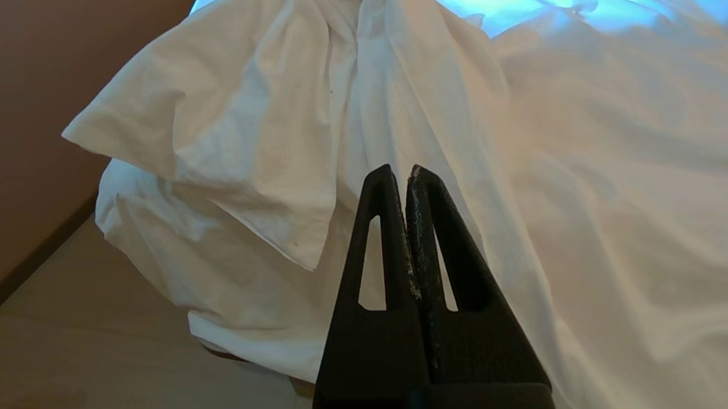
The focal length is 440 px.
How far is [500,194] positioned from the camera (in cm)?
29.9

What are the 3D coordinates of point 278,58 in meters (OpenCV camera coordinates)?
(-0.076, -0.130, 0.386)

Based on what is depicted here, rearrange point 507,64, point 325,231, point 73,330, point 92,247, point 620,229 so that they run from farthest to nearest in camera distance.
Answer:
point 92,247
point 73,330
point 507,64
point 325,231
point 620,229

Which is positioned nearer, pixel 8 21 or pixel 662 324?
pixel 662 324

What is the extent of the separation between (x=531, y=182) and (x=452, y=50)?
120 millimetres

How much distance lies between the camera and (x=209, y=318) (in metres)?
0.606

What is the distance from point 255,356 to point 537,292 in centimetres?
41.3

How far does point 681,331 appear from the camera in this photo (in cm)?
30.0

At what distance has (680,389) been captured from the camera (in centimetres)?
30.4

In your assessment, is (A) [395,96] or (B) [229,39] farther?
(B) [229,39]

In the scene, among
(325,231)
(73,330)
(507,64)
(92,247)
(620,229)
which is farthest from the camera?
(92,247)

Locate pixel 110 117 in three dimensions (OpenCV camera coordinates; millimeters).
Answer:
(-236, -82, 406)

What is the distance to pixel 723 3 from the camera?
0.570 metres

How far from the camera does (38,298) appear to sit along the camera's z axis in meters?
1.111

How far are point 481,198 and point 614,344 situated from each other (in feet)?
0.453

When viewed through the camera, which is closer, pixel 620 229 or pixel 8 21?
pixel 620 229

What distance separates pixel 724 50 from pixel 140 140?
60.1 centimetres

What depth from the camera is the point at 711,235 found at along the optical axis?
296 mm

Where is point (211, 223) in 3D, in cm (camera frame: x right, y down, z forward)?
(-17.7, 2.1, 51.0)

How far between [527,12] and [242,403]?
0.845 meters

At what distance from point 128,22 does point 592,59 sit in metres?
1.442

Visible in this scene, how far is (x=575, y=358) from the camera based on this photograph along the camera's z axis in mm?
287

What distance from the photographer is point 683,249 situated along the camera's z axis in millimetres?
292
